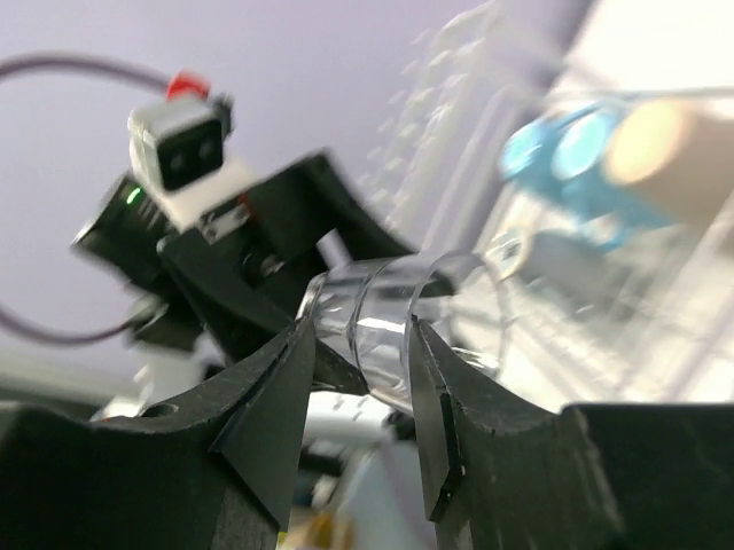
The gap from the gripper tips to the cream cup at [671, 155] is around 23.5 cm.
